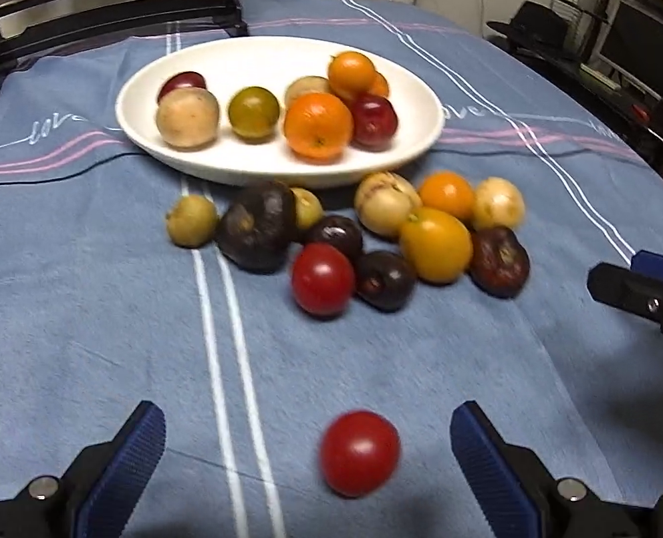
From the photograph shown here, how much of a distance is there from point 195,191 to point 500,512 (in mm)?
226

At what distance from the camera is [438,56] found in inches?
18.74

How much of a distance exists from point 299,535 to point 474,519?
7.0 cm

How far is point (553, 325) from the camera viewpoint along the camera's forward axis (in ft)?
0.69

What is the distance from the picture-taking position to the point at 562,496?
0.214ft

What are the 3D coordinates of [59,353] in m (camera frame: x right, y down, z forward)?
(-0.128, 0.038, 0.160)

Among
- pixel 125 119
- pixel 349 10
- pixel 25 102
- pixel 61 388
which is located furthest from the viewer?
pixel 349 10

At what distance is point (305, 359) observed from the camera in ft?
0.59

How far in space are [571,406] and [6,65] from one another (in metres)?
0.70

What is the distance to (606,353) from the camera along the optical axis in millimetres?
202

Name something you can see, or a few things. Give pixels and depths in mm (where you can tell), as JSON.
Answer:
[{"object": "white oval plate", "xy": [172, 151]}, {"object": "blue striped cloth", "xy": [38, 337], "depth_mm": 163}, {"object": "monitor", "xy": [647, 44]}]

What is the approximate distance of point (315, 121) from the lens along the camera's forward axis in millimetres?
248

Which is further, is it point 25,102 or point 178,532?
point 25,102

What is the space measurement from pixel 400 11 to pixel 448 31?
10.5 cm

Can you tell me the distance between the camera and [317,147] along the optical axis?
0.26 m

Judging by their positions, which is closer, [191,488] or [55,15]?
[191,488]

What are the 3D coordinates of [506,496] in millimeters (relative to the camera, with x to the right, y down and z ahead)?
(39, 49, 74)

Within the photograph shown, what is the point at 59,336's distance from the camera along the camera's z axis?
166 mm
